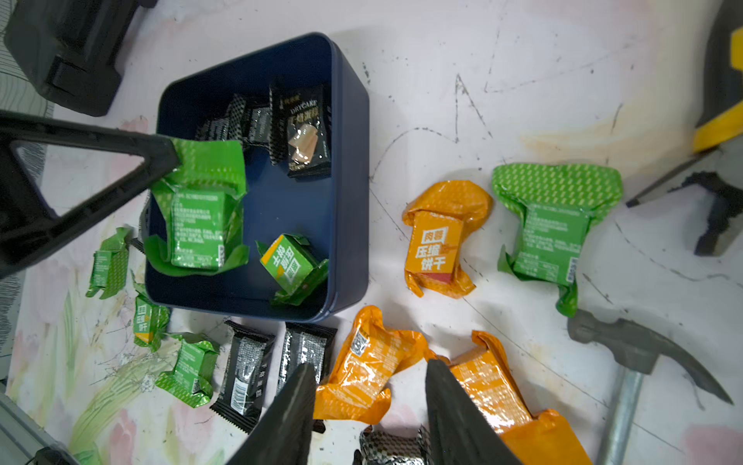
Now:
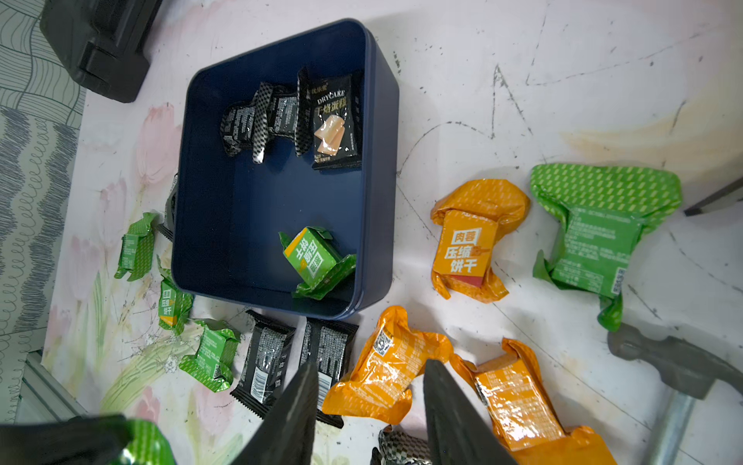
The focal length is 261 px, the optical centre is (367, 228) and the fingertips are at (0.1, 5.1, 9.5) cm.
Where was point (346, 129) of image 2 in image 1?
[319, 138]
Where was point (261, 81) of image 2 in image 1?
[234, 93]
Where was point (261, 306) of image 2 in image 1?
[240, 315]
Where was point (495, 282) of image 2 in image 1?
[462, 277]
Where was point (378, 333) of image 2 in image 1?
[355, 334]
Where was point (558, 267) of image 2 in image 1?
[519, 260]
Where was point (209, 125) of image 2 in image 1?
[183, 137]
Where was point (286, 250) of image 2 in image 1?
[263, 258]
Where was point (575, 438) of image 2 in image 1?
[542, 421]
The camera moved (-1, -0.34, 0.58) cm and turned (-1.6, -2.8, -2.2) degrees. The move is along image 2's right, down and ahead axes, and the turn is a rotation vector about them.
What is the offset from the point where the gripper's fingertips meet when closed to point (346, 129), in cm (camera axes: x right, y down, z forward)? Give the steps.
Same point in image 1: (319, 138)
Lens distortion: small
Without the rotation = (319, 138) rotated by (1.6, 2.8, 2.2) degrees = (335, 129)
Shift in x = 335 - 346 = -11 px
Pixels from centre = 335 - 367 = -32 px
Depth = (focal length * move right - pixels from centre * move ahead) / shift = (261 * (-1) - (-32) * 0.58) / (-11) = (-261 - (-18.56)) / (-11) = -242.44 / (-11) = 22.0 cm
Right of the camera: about -1.7 cm
Down from the camera: about -7.8 cm
From the fingertips = (right, down, depth) - fingertips = (-1.7, -7.8, 22.0) - (0.1, 5.1, 9.5) = (-1.8, -12.9, 12.5) cm
Between the fingers? no
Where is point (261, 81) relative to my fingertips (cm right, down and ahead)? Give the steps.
Same point in image 1: (234, 93)
Lens distortion: small
Without the rotation = (234, 93) rotated by (1.6, 2.8, 2.2) degrees = (253, 82)
Shift in x = 253 - 261 = -8 px, too small to triangulate
Depth: about 24.3 cm
Right of the camera: about -9.9 cm
Down from the camera: about -12.8 cm
From the fingertips = (right, down, depth) - fingertips = (-9.9, -12.8, 24.3) - (0.1, 5.1, 9.5) = (-10.0, -17.9, 14.8) cm
Between the fingers? no
